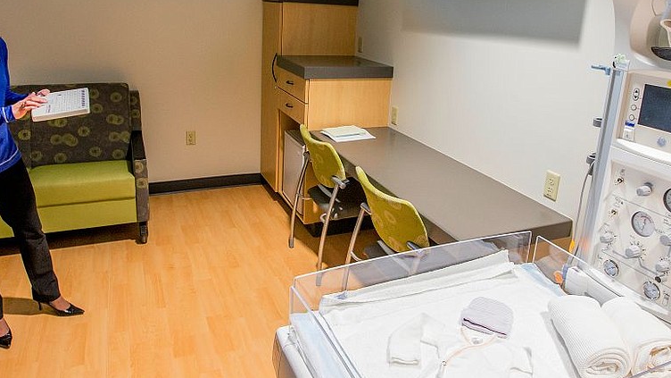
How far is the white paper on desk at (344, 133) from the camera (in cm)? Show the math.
Opposite edges: (320, 131), (374, 138)
Real size ~ 31.3 cm
Size in the image = sqrt((374 - 320)**2 + (138 - 131)**2) = 54 px
Focal length ~ 510 px
Depth = focal length * real size / size in the image = 510 * 31.3 / 54 = 295.6 cm
